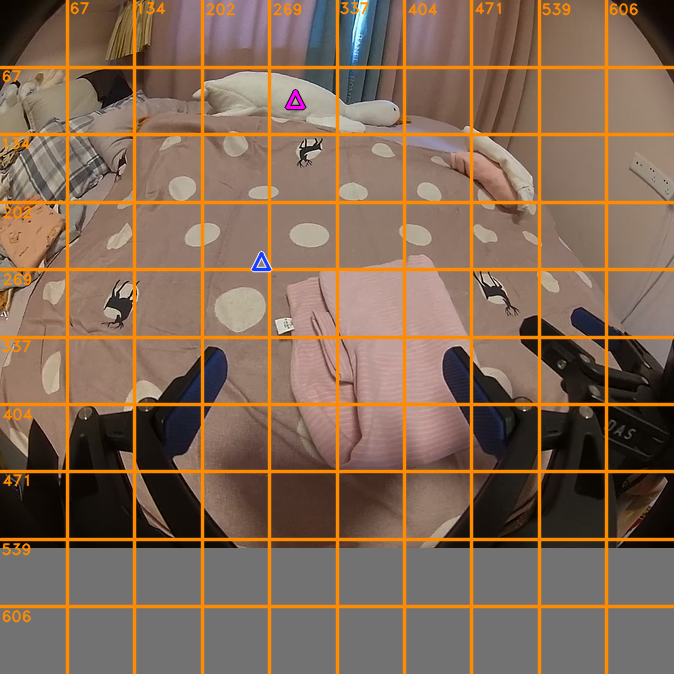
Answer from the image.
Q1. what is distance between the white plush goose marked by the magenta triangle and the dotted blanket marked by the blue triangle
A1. 59.6 cm

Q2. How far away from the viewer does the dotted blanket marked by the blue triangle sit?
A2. 37.5 cm

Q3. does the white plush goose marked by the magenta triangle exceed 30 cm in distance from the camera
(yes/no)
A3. Yes

